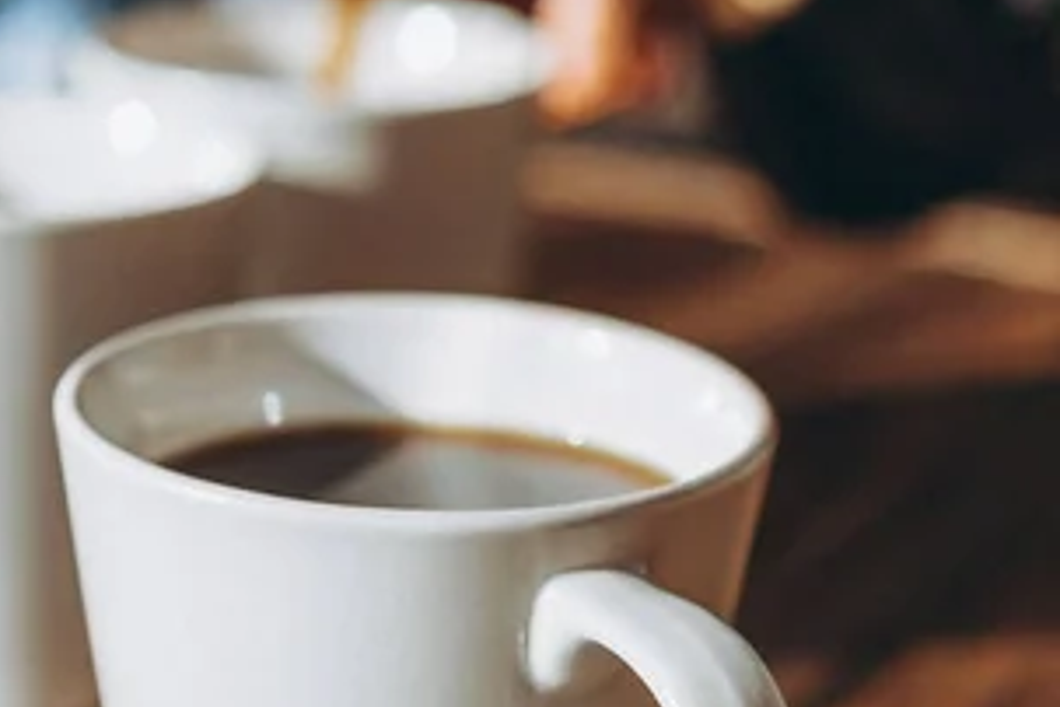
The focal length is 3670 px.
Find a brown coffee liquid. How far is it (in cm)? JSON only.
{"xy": [414, 467], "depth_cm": 49.8}
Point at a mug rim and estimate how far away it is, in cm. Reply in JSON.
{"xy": [404, 516], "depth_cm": 41.5}
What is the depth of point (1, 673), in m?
0.540
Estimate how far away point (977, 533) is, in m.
0.637
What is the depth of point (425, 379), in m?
0.510
